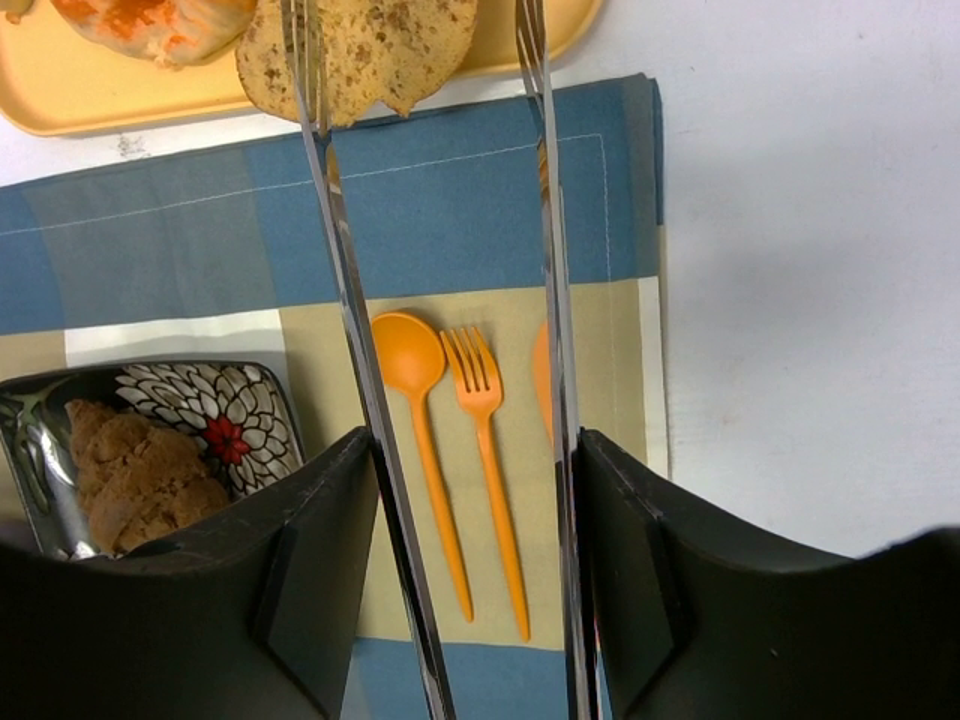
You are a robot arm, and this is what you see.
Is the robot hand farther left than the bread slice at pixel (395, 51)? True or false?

false

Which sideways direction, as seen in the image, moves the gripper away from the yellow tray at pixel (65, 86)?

right

